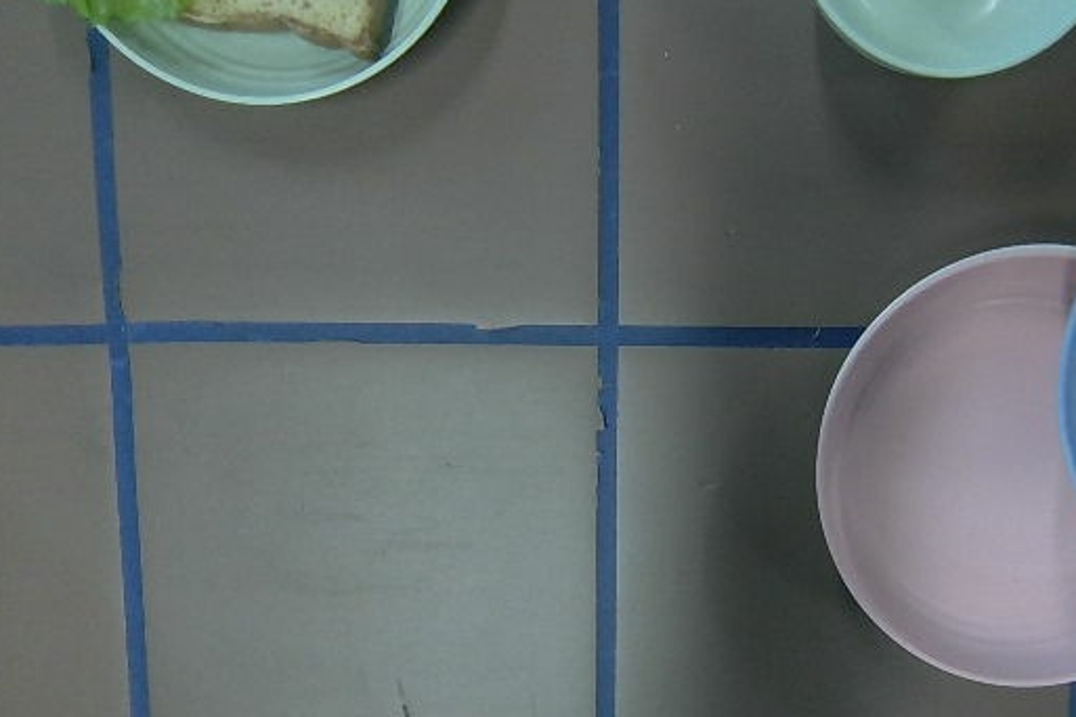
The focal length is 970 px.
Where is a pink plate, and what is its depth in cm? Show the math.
Position in the image: (965, 548)
Edge pixels: (931, 277), (1032, 684)
Apparent span = sqrt((1032 - 931)**2 + (684 - 277)**2) = 419 px
Real span ~ 20.2 cm
Depth = focal length * real span / apparent span = 970 * 20.2 / 419 = 46.8 cm
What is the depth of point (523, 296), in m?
0.47
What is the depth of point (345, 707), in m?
0.50
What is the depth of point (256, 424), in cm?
48.4
